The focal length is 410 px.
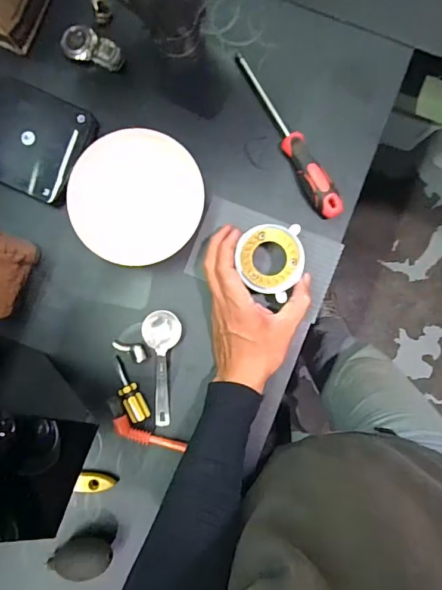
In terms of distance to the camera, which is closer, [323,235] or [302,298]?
[302,298]

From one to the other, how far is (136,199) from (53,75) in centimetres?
20.0

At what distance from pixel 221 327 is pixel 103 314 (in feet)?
0.495

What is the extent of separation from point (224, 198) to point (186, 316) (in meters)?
0.148

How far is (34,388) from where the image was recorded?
484 mm

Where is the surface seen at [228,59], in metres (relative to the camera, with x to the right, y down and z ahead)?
(0.009, -0.280, 0.488)

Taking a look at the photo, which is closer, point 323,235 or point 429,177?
point 323,235

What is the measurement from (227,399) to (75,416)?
0.621ft

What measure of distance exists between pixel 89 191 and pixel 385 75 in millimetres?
374

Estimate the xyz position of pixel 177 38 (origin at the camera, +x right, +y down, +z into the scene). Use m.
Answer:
(-0.049, -0.294, 0.470)

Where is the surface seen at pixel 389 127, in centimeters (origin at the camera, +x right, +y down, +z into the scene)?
(52.6, -52.4, 128.3)

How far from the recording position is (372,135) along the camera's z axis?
0.489 meters

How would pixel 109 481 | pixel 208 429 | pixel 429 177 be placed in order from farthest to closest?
1. pixel 429 177
2. pixel 109 481
3. pixel 208 429

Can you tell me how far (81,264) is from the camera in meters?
0.491

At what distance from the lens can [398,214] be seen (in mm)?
1386

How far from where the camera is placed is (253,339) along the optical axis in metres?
0.420

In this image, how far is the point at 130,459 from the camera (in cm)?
48.4

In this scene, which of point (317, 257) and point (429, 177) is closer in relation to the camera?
point (317, 257)

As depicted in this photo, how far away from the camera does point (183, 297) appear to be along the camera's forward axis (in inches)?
19.20

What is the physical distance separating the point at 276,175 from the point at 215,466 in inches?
12.95

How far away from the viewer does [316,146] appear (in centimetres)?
48.4

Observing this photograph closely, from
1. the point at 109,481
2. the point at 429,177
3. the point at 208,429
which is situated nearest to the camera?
the point at 208,429

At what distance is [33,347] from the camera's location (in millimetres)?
485
